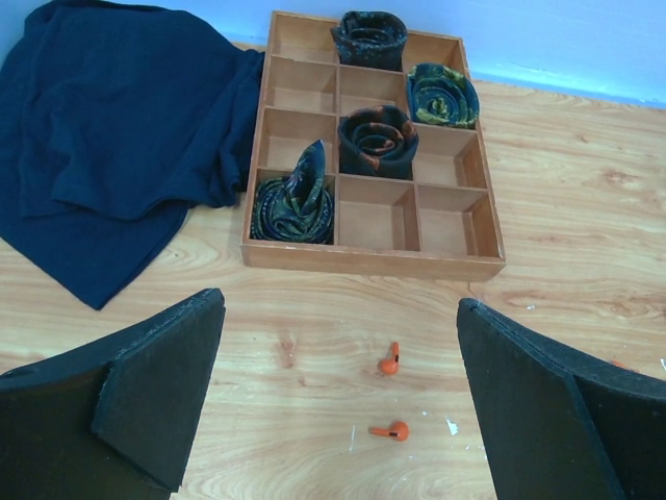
[request] Which is closest to the camera between pixel (350, 48) and pixel (19, 200)? Tell me briefly.
[reply] Pixel (19, 200) sits closer.
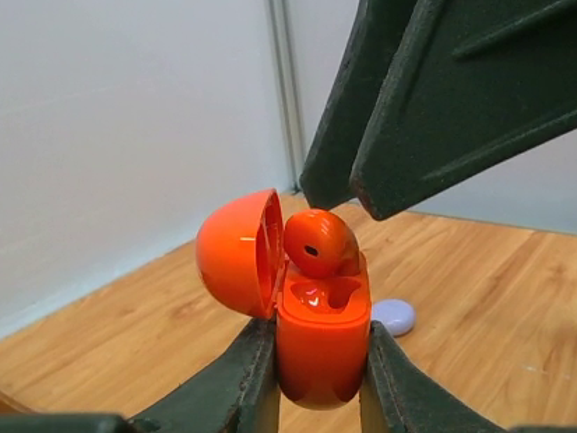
[request] Which is closest to the camera between pixel (28, 129) and pixel (302, 92)? Tell me briefly.
[reply] Pixel (28, 129) sits closer.
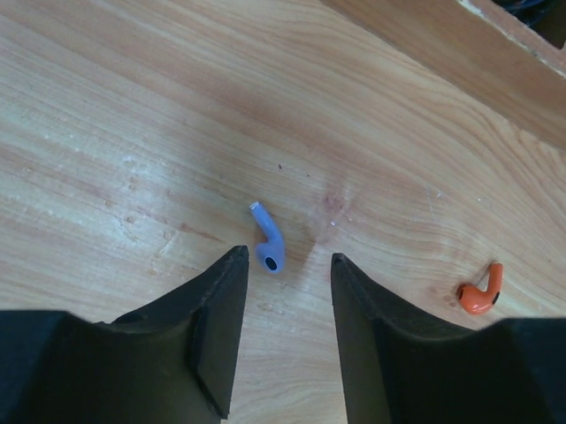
[request] Which is closest to the camera between pixel (161, 126) and pixel (239, 289)? Tell me briefly.
[reply] Pixel (239, 289) sits closer.
